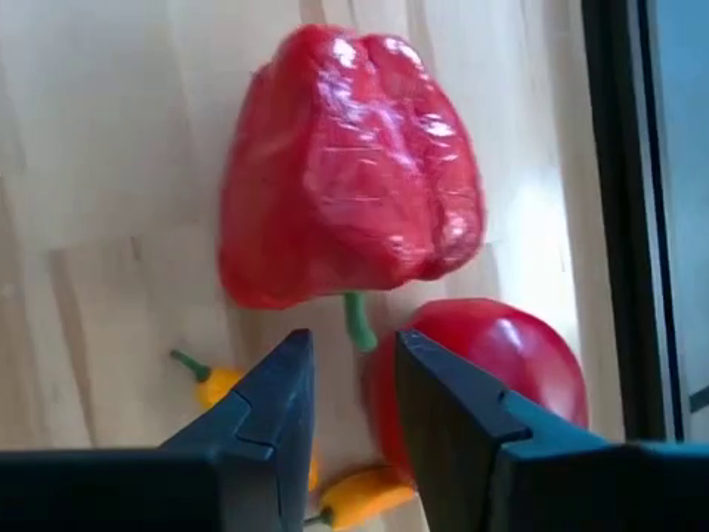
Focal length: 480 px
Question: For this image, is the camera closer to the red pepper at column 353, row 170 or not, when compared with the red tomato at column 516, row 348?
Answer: Yes.

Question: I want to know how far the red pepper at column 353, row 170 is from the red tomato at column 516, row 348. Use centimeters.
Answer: 7.5

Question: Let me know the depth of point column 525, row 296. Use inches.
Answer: 8.4

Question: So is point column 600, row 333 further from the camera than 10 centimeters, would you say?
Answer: Yes.

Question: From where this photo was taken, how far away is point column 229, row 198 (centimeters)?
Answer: 12.4

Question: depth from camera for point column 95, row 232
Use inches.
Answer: 5.2

